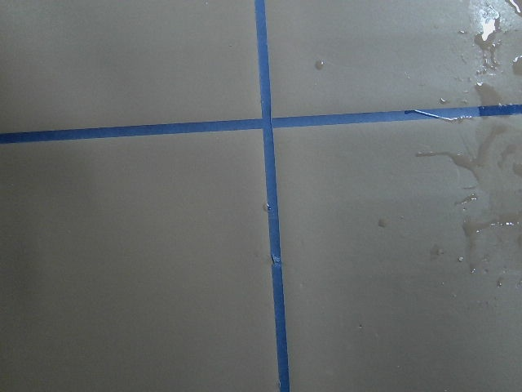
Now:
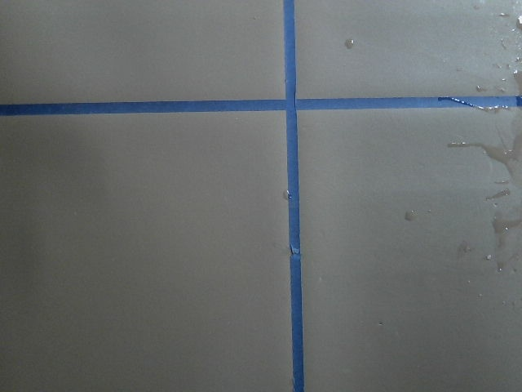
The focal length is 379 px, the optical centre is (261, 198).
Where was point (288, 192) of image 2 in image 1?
[267, 204]
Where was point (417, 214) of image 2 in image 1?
[390, 220]
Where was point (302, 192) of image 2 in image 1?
[280, 204]
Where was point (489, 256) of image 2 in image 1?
[461, 258]
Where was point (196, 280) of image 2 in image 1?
[183, 290]
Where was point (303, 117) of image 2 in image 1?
[278, 134]
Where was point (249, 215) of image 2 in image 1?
[231, 227]
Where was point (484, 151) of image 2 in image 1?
[451, 159]
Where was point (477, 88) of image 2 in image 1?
[441, 101]
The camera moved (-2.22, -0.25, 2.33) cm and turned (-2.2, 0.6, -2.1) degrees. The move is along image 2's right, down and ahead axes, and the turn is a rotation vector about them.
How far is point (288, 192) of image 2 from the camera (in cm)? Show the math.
Match in image 1: (267, 204)
Lens distortion: small
Corrected for the turn = (267, 204) rotated by (2.2, -0.6, 2.1) degrees = (263, 190)
Parallax in x = 263 - 288 = -25 px
Pixels from centre = 263 - 261 = 2 px
Depth = (focal length · move right - pixels from centre · move ahead) / parallax = (379 · (-2.22) - 2 · 2.33) / (-25) = (-841.38 - 4.66) / (-25) = -846.04 / (-25) = 33.8 cm
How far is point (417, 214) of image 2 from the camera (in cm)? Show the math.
Match in image 1: (390, 220)
Lens distortion: small
Corrected for the turn = (390, 220) rotated by (2.2, -0.6, 2.1) degrees = (385, 210)
Parallax in x = 385 - 417 = -32 px
Pixels from centre = 385 - 261 = 124 px
Depth = (focal length · move right - pixels from centre · move ahead) / parallax = (379 · (-2.22) - 124 · 2.33) / (-32) = (-841.38 - 288.92) / (-32) = -1130.3 / (-32) = 35.3 cm
